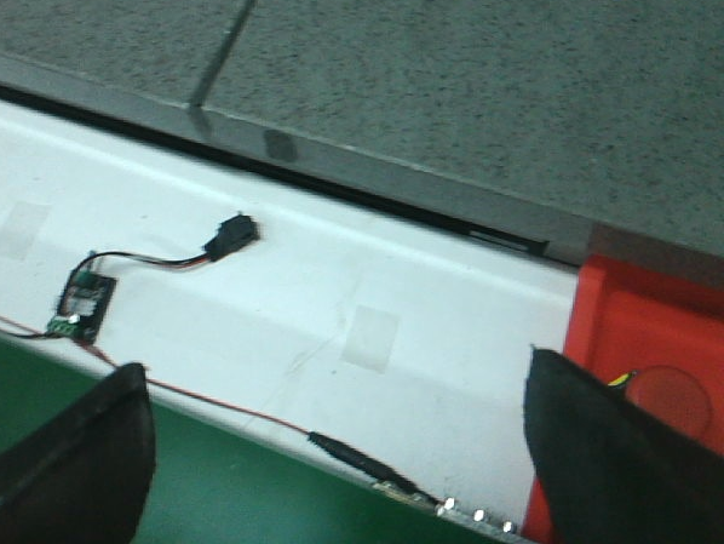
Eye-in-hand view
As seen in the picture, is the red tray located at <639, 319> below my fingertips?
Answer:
no
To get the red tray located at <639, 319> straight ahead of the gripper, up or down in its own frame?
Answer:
down
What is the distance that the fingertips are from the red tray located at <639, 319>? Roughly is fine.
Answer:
33 centimetres
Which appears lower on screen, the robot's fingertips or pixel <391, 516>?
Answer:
pixel <391, 516>
